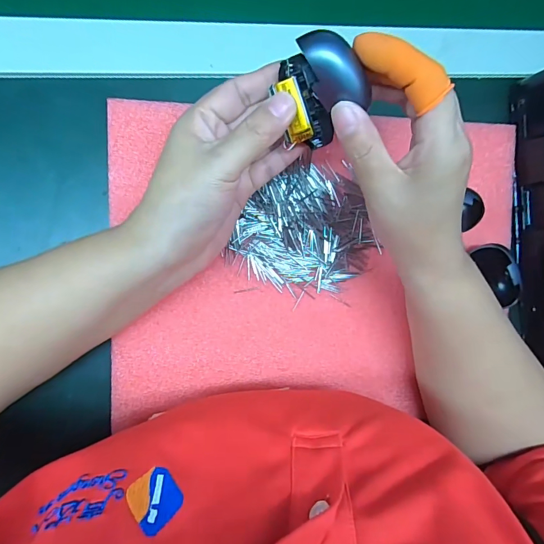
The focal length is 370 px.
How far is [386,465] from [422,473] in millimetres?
19

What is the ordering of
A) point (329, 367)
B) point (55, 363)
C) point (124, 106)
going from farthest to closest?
point (329, 367) → point (124, 106) → point (55, 363)

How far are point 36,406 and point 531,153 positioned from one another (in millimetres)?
459

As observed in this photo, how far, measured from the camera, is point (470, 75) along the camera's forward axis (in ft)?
1.112

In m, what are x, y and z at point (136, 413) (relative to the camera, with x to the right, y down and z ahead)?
(-0.106, 0.110, 0.290)

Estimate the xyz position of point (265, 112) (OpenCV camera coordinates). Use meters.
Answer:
(-0.004, -0.092, 0.214)

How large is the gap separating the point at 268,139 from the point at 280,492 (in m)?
0.193

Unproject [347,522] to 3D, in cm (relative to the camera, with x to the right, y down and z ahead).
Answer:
(3.7, 12.2, 18.1)

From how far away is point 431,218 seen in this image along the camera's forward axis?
0.218m

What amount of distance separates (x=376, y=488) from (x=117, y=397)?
19.8cm

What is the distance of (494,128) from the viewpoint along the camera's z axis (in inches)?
13.02

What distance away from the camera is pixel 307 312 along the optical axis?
311 millimetres

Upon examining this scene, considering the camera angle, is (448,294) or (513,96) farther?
(513,96)

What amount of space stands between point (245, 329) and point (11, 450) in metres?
0.187

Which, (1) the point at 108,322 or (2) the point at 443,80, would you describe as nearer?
(2) the point at 443,80

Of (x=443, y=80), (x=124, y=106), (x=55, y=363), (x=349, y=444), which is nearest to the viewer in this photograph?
(x=443, y=80)

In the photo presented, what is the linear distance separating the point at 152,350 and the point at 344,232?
0.596ft

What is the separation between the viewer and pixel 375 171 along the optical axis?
8.45 inches

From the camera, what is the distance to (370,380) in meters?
0.324

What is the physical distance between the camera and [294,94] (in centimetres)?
21.9

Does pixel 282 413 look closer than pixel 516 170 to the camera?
Yes

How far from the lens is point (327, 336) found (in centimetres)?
31.5

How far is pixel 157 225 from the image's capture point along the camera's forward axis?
21.4 cm
